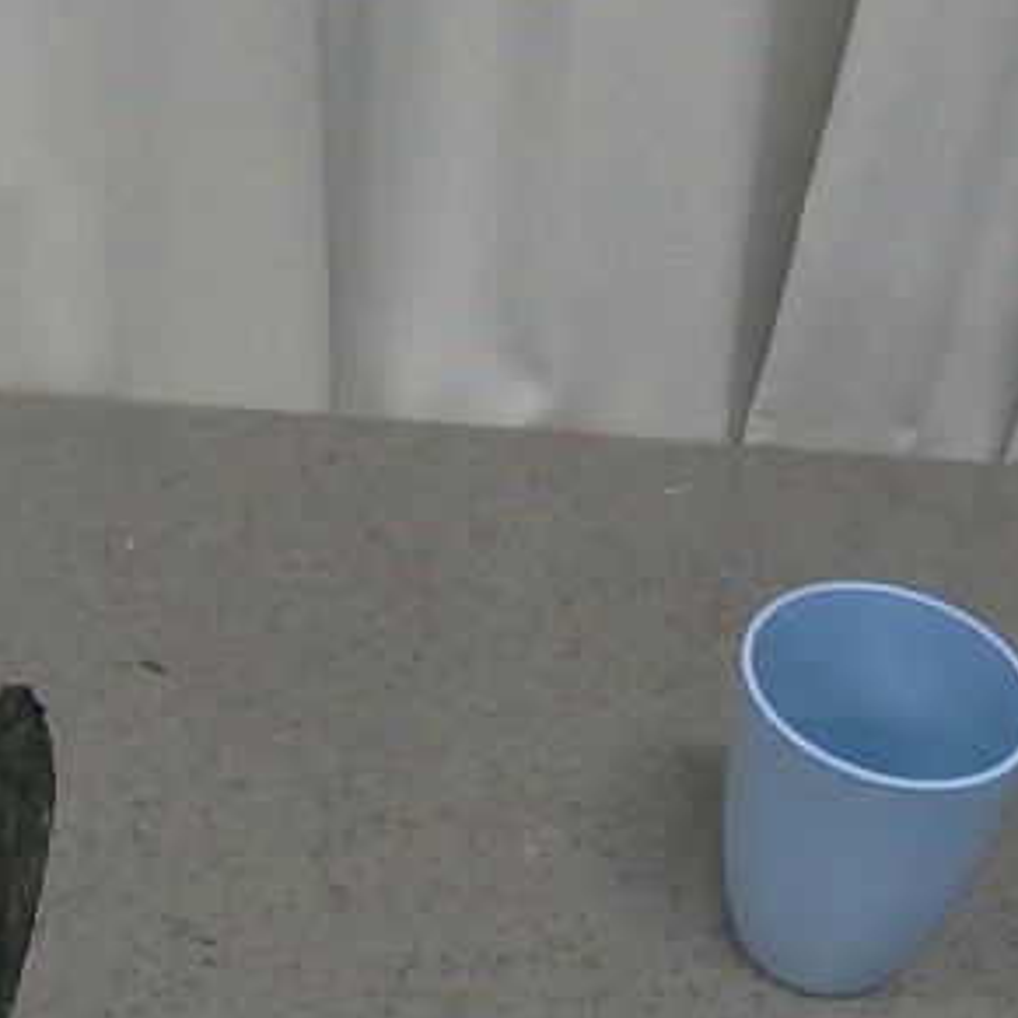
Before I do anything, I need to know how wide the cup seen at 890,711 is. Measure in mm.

71 mm

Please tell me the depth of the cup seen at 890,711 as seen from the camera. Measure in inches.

16 in

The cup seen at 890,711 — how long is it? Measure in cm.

12 cm

